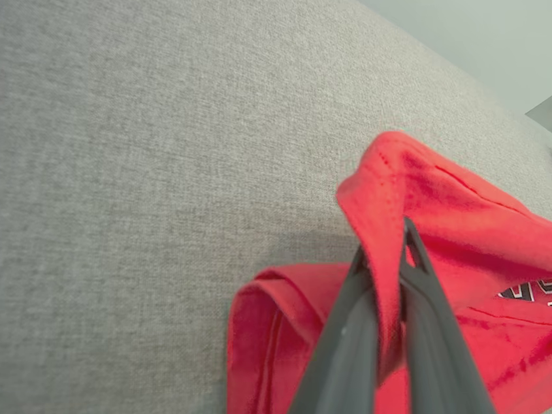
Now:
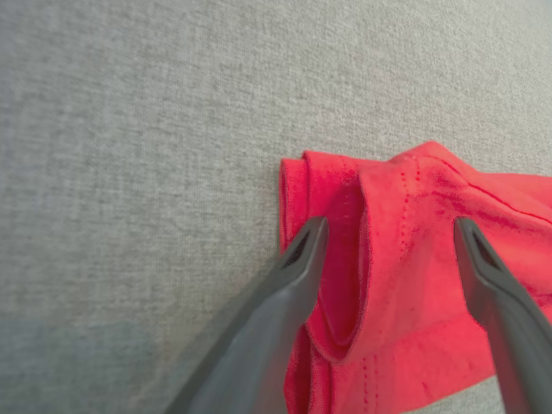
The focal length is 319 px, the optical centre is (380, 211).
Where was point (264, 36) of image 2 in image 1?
[216, 180]
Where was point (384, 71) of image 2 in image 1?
[326, 191]
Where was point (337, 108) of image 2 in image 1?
[282, 231]
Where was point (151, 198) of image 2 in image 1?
[109, 338]
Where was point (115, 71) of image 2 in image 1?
[83, 230]
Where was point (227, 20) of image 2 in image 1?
[184, 172]
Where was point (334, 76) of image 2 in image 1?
[280, 204]
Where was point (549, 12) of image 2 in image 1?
[488, 105]
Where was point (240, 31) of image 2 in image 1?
[195, 179]
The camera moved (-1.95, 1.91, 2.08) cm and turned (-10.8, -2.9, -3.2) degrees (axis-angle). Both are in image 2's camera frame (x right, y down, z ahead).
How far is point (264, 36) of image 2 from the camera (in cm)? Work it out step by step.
Match in image 1: (216, 180)
Lens distortion: small
Without the rotation = (216, 180) rotated by (10.8, 2.9, 3.2) degrees = (234, 110)
Parallax in y = 110 − 36 = 74 px
Pixels from centre = 110 − 211 = -101 px
Depth = (focal length × move down − pixels from centre × move ahead) ÷ parallax = (319 × 1.91 − (-101) × 2.08) ÷ 74 = (609.29 − (-210.08)) ÷ 74 = 819.37 ÷ 74 = 11.1 cm
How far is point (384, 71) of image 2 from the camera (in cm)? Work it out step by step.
Match in image 1: (326, 191)
Lens distortion: small
Without the rotation = (326, 191) rotated by (10.8, 2.9, 3.2) degrees = (344, 127)
Parallax in y = 127 − 71 = 56 px
Pixels from centre = 127 − 211 = -84 px
Depth = (focal length × move down − pixels from centre × move ahead) ÷ parallax = (319 × 1.91 − (-84) × 2.08) ÷ 56 = (609.29 − (-174.72)) ÷ 56 = 784.01 ÷ 56 = 14.0 cm
